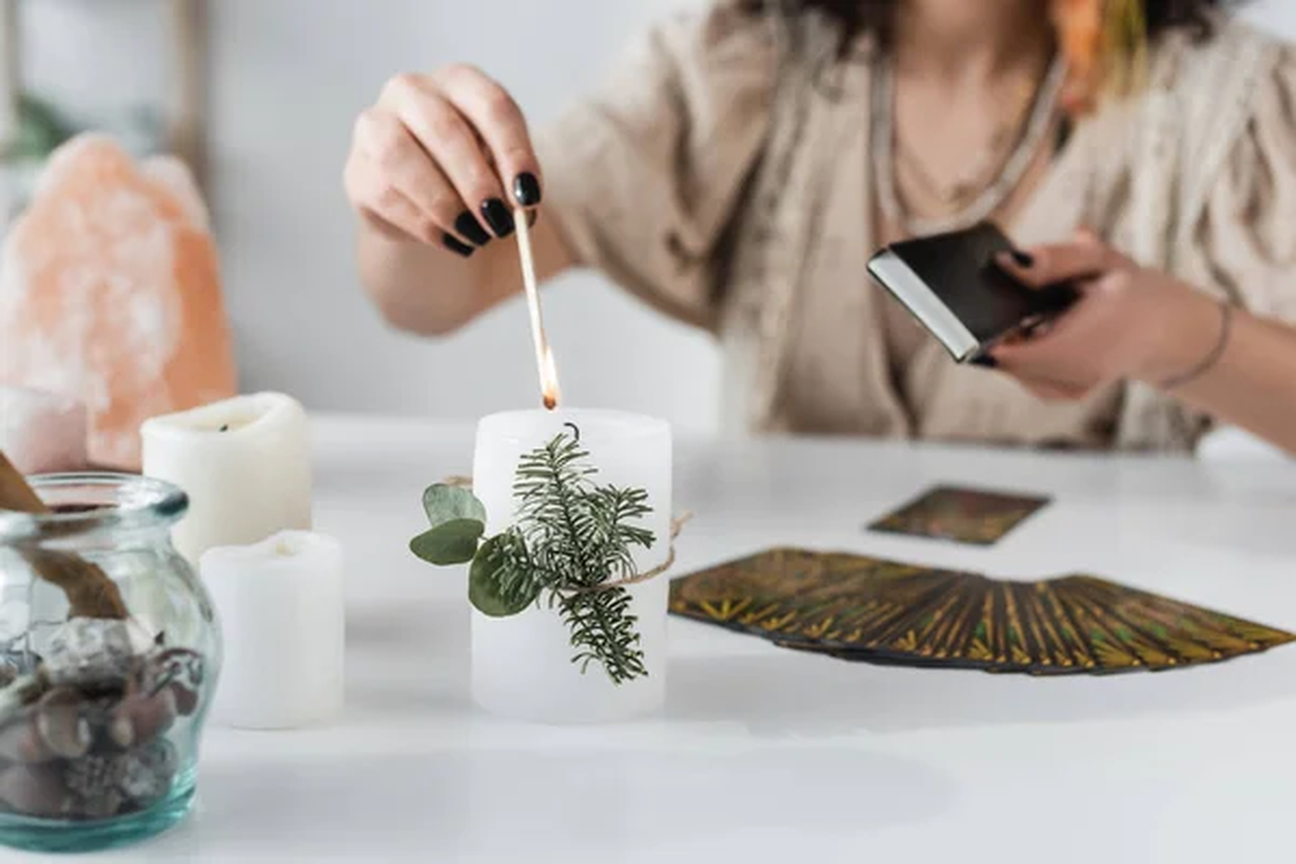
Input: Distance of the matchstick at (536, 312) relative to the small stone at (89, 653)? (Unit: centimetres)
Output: About 23.8 centimetres, straight-line.
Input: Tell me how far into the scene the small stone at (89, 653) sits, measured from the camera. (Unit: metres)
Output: Roughly 0.638 metres from the viewpoint.
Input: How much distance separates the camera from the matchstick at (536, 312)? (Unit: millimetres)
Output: Estimated at 806 millimetres.
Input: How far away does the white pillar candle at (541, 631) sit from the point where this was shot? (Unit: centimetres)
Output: 75.2 centimetres, roughly.
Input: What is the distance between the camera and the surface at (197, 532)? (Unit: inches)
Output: Around 30.9 inches.
